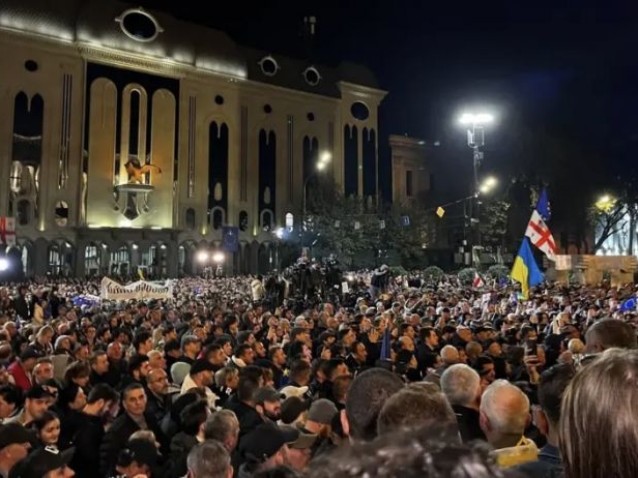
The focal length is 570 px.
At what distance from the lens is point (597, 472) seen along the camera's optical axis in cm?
149

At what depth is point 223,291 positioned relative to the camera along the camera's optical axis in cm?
2434

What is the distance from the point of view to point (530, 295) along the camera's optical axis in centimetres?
1871

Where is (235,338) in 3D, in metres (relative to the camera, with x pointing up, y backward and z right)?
(-1.72, -9.79, -1.44)

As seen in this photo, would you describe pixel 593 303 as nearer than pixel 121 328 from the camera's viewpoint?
No

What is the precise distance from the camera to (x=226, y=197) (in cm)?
4604

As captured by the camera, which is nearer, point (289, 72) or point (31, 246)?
point (31, 246)

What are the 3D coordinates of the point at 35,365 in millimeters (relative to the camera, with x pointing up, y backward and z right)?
(-1600, -7174, -3572)

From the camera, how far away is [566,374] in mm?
3564

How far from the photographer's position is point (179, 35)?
143 ft

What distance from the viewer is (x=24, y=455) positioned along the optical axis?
4.15 metres

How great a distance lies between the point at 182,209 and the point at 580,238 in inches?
1311

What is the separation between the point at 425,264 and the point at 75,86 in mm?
29646

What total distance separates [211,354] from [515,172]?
43735mm

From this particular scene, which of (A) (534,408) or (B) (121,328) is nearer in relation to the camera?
(A) (534,408)

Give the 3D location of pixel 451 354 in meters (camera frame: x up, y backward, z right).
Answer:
(-1.39, -6.83, 1.59)

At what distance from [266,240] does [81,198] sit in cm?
1482

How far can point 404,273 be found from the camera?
32304 millimetres

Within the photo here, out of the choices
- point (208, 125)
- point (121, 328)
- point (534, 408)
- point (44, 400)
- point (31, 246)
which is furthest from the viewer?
point (208, 125)

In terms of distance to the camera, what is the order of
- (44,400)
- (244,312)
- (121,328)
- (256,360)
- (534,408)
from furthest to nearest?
(244,312), (121,328), (256,360), (44,400), (534,408)

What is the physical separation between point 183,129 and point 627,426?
44738 mm

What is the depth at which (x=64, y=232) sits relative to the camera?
38625 mm

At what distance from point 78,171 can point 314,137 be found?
66.5ft
